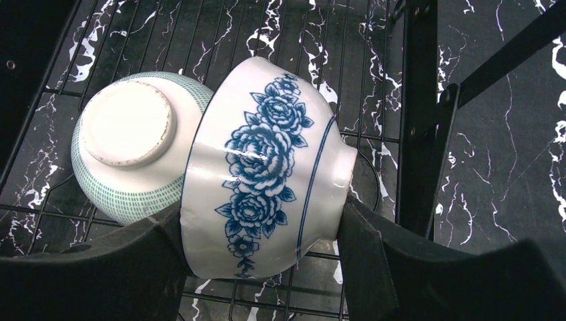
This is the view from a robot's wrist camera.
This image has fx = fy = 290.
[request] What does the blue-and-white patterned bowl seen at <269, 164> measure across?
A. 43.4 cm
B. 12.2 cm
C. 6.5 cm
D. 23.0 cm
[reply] C
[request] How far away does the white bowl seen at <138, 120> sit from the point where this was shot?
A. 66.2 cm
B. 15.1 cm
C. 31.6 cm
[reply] B
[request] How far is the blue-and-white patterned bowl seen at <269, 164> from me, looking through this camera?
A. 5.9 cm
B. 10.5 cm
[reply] B
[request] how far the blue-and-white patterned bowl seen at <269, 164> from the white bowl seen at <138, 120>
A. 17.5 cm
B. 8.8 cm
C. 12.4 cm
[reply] B
